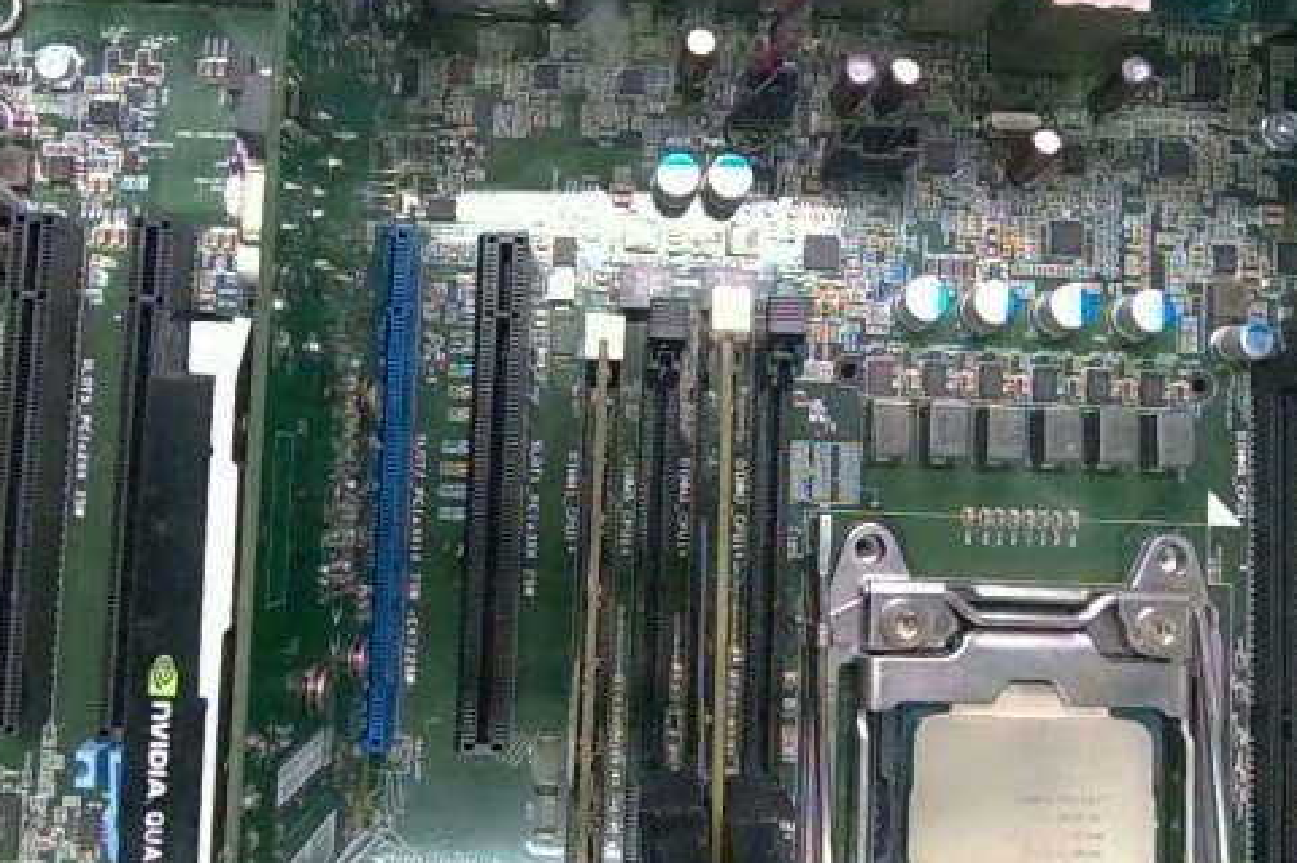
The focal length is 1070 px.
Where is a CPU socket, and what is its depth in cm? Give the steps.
Position in the image: (1026, 805)
Edges: (816, 737), (1217, 753)
Apparent span = √((1217 − 816)² + (753 − 737)²) = 401 px
Real span ≈ 7.3 cm
Distance = focal length × real span / apparent span = 1070 × 7.3 / 401 = 19.5 cm
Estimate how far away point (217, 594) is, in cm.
12.1
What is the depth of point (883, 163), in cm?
18.9
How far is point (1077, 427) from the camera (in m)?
0.189
